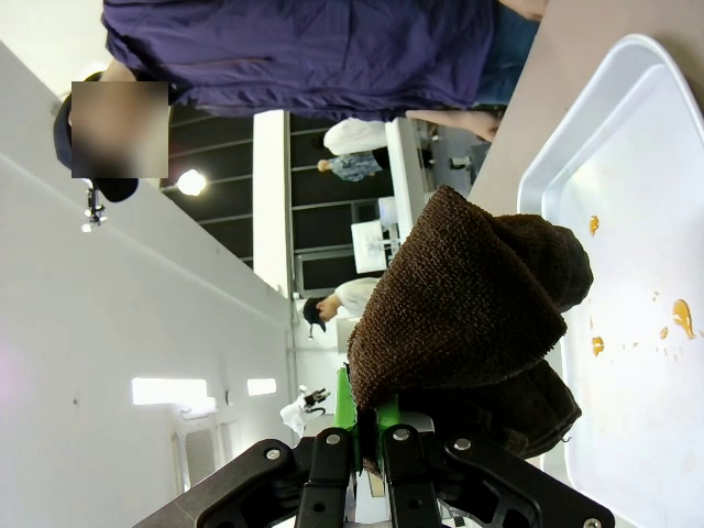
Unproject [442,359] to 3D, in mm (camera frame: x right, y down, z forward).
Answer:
(26, 25, 110)

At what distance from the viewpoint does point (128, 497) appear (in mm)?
1875

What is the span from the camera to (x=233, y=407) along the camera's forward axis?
3.691 meters

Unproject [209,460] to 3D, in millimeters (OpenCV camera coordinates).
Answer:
(-1198, 1596, 2998)

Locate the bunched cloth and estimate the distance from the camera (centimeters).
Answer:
(474, 298), 11.1 centimeters

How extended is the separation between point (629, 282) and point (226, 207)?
5942 mm

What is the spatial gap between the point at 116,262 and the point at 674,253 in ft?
8.765

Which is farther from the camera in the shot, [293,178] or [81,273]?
[293,178]

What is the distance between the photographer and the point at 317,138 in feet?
20.243

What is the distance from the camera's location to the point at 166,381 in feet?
8.651

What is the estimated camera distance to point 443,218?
0.377ft

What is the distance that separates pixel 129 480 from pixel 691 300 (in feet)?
8.720

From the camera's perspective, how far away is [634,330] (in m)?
0.254

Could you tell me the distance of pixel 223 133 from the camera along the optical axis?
576.3 centimetres

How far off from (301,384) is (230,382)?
2328mm

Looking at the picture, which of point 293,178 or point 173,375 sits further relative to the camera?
point 293,178

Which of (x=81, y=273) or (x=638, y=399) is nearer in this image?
(x=638, y=399)

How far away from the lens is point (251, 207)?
5.809m
